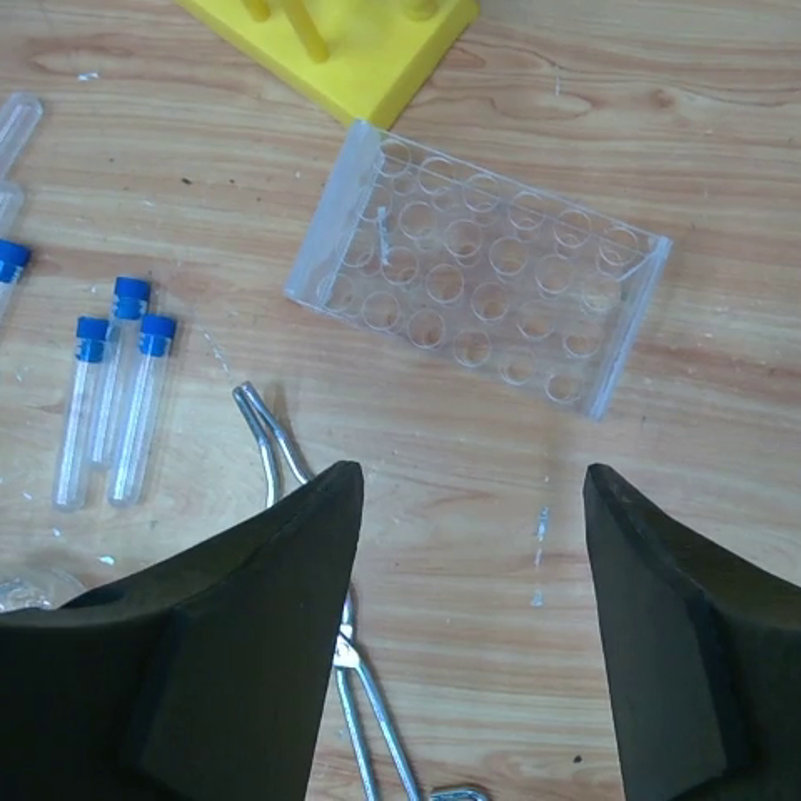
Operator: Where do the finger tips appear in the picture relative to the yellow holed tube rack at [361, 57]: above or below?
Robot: Below
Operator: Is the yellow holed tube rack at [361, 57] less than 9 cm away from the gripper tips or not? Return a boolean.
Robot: False
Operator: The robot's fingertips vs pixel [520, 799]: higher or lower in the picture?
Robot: Higher
